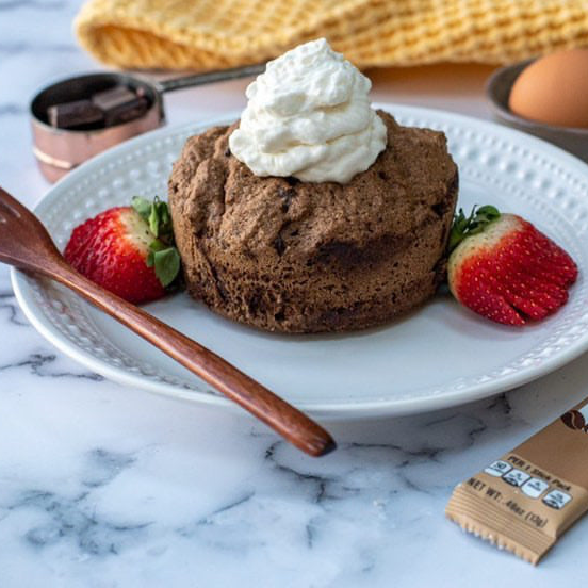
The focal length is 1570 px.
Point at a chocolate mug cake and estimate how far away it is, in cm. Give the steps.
Pixel: (312, 203)
Endpoints: (174, 221), (457, 186)
Apparent size = √((457 - 174)² + (221 - 186)²) = 285 px
Physical size ≈ 10.0 cm
Depth = focal length × physical size / apparent size = 1570 × 10.0 / 285 = 55.1 cm
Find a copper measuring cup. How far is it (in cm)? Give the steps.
Pixel: (97, 141)
Endpoints: (33, 143), (261, 64)
Apparent size = √((261 - 33)² + (143 - 64)²) = 241 px
Physical size ≈ 10.2 cm
Depth = focal length × physical size / apparent size = 1570 × 10.2 / 241 = 66.4 cm
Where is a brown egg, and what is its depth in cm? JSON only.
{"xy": [578, 91], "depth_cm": 65.9}
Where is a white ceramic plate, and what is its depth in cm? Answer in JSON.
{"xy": [395, 347], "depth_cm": 55.2}
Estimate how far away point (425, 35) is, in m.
0.722
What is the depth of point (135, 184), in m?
0.630
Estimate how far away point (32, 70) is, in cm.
77.7
